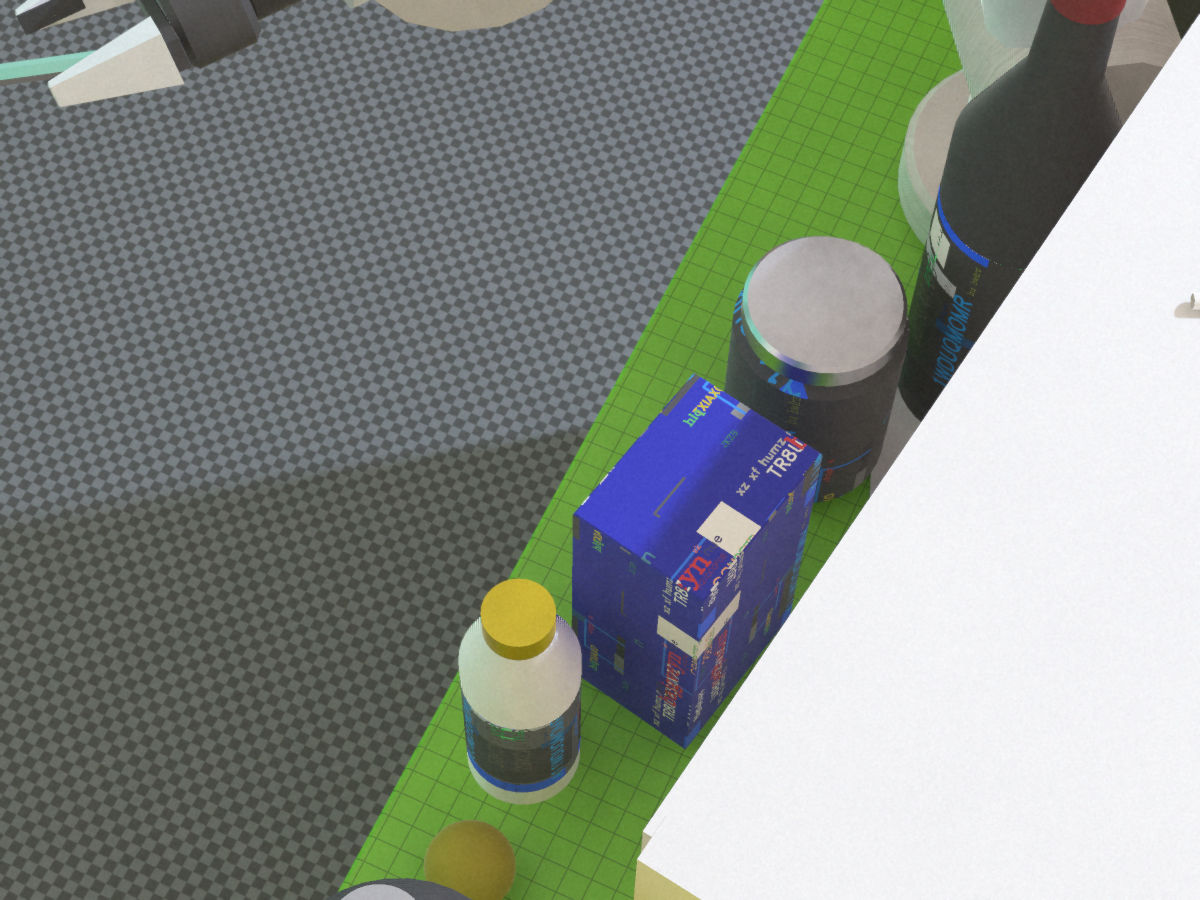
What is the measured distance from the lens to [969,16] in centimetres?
107.2

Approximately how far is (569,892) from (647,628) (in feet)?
0.43

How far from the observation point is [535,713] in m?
0.93

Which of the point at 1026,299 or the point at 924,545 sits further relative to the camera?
the point at 1026,299

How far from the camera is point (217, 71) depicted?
6.919 feet

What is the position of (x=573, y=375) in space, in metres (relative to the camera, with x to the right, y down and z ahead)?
(-0.023, -0.064, 1.951)

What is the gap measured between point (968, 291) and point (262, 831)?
3.027 feet

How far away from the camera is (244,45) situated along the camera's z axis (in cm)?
96.1

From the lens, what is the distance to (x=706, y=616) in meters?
0.92

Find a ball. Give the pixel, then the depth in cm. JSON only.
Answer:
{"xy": [471, 860], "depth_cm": 96.2}

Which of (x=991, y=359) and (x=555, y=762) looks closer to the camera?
(x=991, y=359)

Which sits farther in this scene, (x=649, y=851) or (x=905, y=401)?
(x=905, y=401)

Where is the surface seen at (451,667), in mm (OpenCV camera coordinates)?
(-119, 174, 1813)

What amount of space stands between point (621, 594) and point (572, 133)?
1188mm

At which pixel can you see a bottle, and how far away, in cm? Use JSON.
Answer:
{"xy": [521, 694], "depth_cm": 92.2}

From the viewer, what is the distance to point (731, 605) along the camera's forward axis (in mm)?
943

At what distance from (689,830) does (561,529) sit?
1.306 ft

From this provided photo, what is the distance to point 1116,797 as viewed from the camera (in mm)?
706

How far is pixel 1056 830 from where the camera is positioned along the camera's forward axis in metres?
0.70
